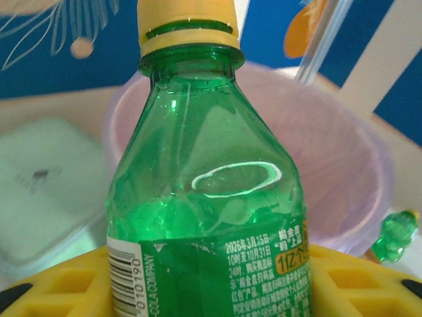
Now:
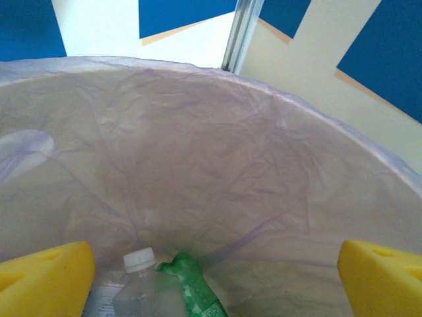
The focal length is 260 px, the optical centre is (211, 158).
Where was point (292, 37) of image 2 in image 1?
[341, 87]
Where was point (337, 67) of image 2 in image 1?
[373, 112]
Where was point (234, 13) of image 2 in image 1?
[298, 68]
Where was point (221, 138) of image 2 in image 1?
[272, 104]
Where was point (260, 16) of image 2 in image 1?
[318, 71]
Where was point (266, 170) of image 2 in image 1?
[293, 126]
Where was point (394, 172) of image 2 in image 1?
[350, 121]
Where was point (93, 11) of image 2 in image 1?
hidden
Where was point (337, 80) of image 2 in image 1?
[372, 122]
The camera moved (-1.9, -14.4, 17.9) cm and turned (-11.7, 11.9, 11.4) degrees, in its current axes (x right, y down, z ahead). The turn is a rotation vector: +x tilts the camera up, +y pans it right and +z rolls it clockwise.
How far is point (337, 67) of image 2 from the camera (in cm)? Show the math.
In image 1: (373, 112)
Lens distortion: small
Without the rotation = (373, 112) rotated by (11.7, -11.9, -11.4) degrees = (297, 36)
Parallax in x = 297 - 337 = -40 px
Pixels from centre = 297 - 211 = 86 px
Depth = (focal length * move right - pixels from centre * move ahead) / parallax = (260 * (-1.9) - 86 * 17.9) / (-40) = (-494 - 1539.4) / (-40) = -2033.4 / (-40) = 50.8 cm
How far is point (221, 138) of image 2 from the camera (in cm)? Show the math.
In image 1: (272, 104)
Lens distortion: small
Without the rotation = (272, 104) rotated by (11.7, -11.9, -11.4) degrees = (202, 41)
Parallax in y = 41 - 138 = -97 px
Pixels from centre = 41 - 158 = -117 px
Depth = (focal length * move down - pixels from centre * move ahead) / parallax = (260 * (-14.4) - (-117) * 17.9) / (-97) = (-3744 - (-2094.3)) / (-97) = -1649.7 / (-97) = 17.0 cm
